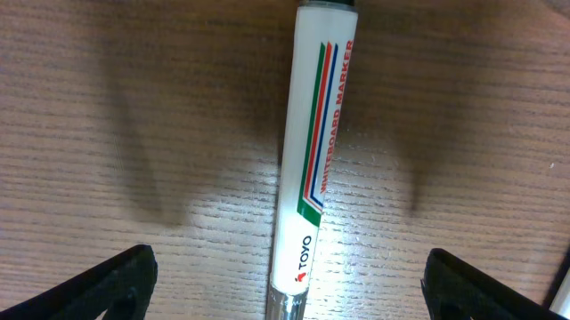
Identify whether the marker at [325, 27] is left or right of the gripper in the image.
right
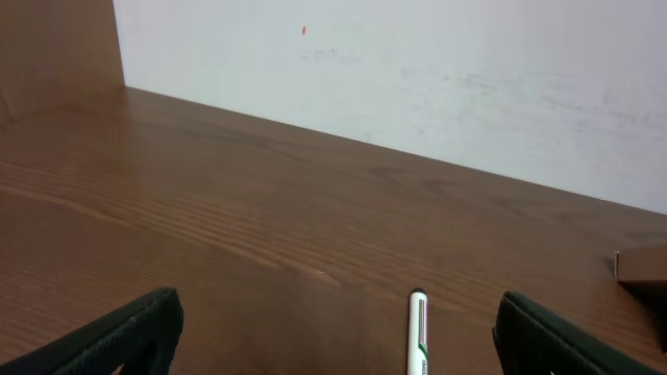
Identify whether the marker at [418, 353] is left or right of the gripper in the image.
right
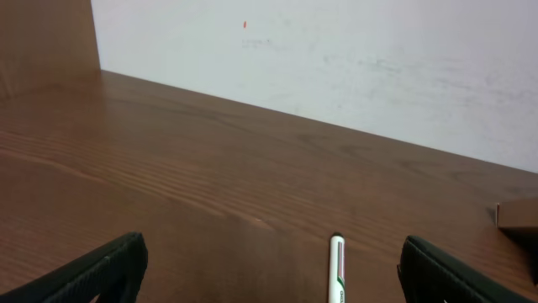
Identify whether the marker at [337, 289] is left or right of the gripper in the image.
right
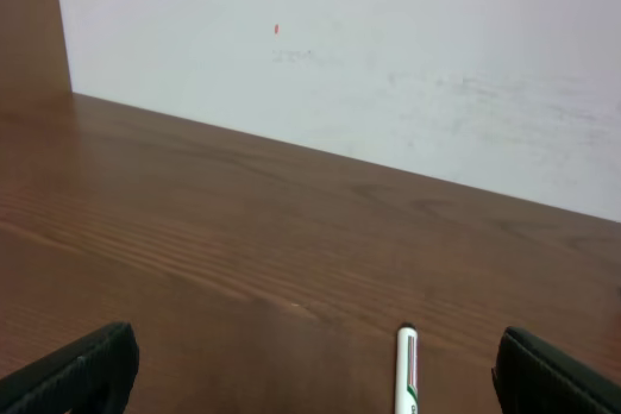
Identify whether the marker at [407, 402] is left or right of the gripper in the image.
right
